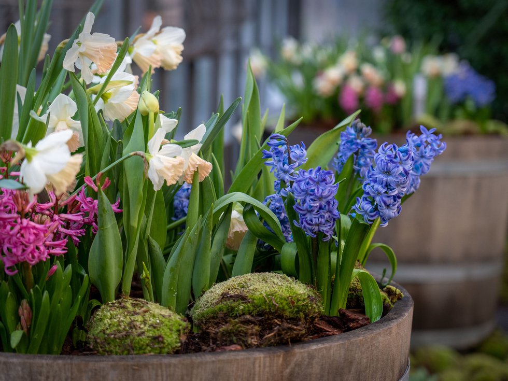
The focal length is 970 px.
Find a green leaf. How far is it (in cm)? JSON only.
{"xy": [133, 196], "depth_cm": 122.1}
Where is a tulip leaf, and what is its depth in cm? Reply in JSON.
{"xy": [106, 251], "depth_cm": 122.3}
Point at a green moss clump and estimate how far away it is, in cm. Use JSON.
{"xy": [256, 311], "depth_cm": 121.0}
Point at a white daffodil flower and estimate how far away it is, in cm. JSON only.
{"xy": [90, 52], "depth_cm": 125.5}
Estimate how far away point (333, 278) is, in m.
1.366
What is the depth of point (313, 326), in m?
1.242
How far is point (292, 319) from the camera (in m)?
1.211
